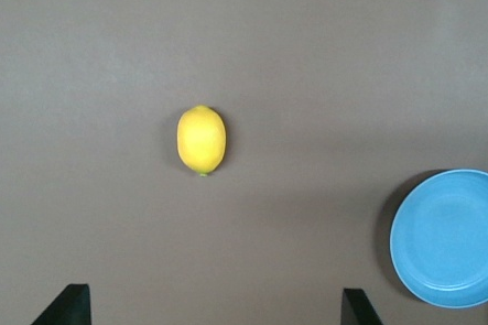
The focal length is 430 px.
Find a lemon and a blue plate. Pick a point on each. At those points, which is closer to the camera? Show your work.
Lemon: at (199, 129), depth ≈ 53.3 cm
Blue plate: at (458, 241), depth ≈ 59.8 cm
Compare the depths: 53.3 < 59.8
Answer: lemon
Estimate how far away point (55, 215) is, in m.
0.591
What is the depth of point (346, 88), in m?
0.589
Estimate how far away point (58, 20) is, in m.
0.571
